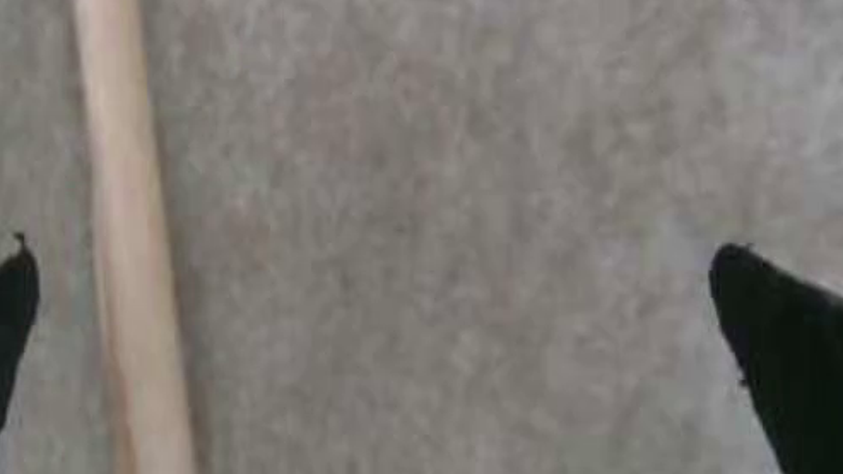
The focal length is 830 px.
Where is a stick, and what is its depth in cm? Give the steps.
Position in the image: (132, 231)
Edge pixels: (95, 247), (169, 239)
Size in the image = sqrt((169 - 95)^2 + (247 - 239)^2) = 74 px
Physical size ≈ 1.7 cm
Depth = focal length * physical size / size in the image = 830 * 1.7 / 74 = 19.1 cm
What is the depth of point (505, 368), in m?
0.202
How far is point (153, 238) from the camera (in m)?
0.190
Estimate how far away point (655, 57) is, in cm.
20.0
